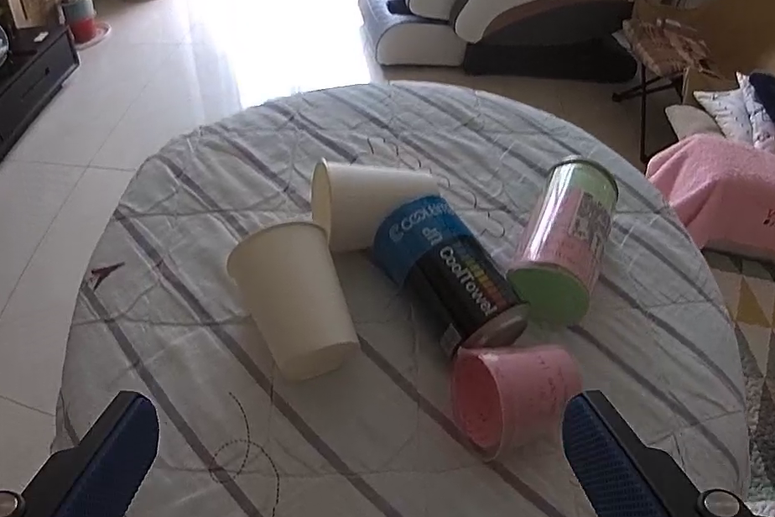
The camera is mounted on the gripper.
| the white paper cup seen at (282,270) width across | 59mm |
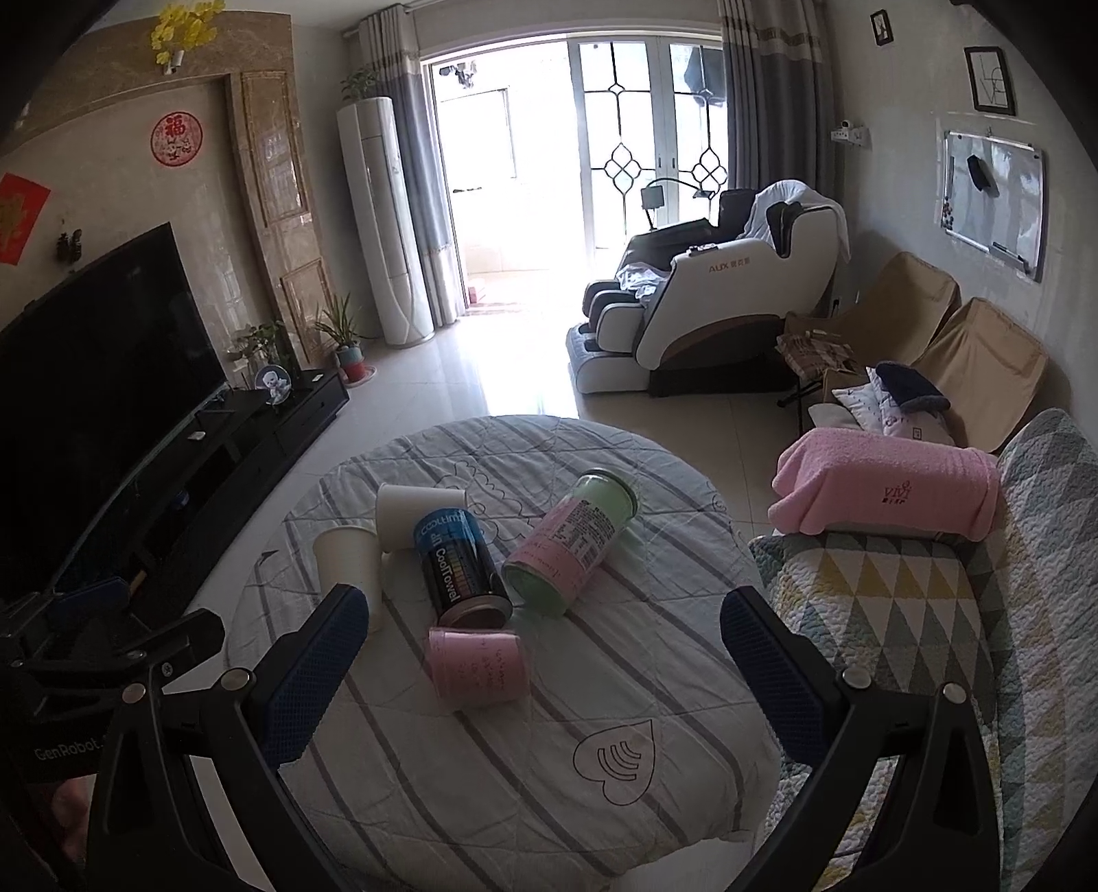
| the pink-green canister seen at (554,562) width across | 61mm |
